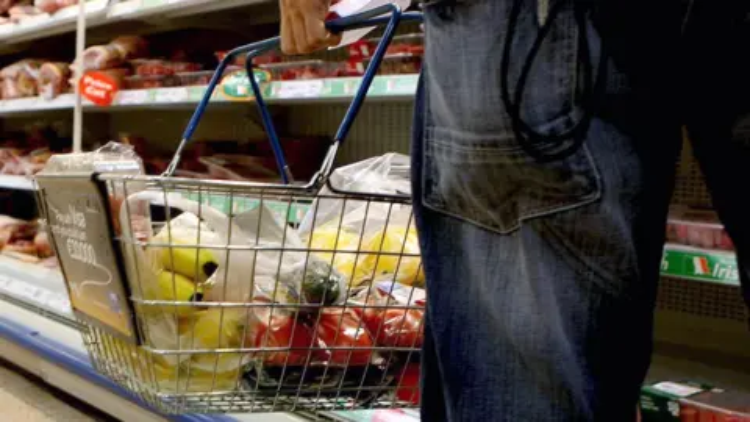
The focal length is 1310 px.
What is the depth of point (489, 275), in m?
1.08
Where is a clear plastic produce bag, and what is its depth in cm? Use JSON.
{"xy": [367, 224], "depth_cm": 162.6}
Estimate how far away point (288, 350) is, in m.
1.38
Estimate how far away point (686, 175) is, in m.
2.26
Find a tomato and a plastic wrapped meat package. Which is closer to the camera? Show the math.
Tomato: pixel (392, 322), depth ≈ 142.6 cm
Plastic wrapped meat package: pixel (113, 53), depth ≈ 346.5 cm
Comparison: 142.6 < 346.5
Closer: tomato
